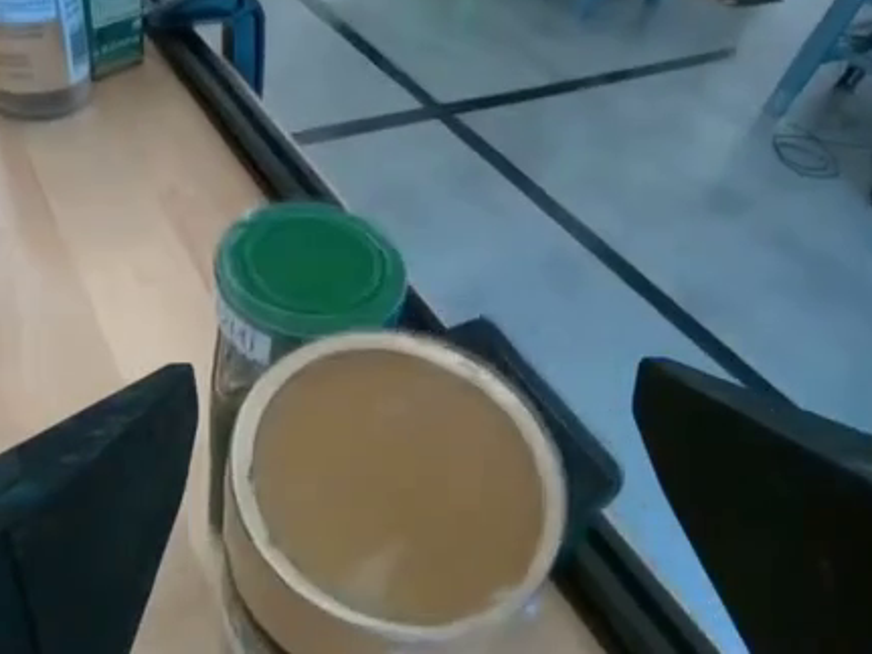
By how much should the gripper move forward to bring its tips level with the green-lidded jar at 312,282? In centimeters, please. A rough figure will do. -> 4 centimeters
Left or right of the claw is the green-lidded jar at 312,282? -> Left
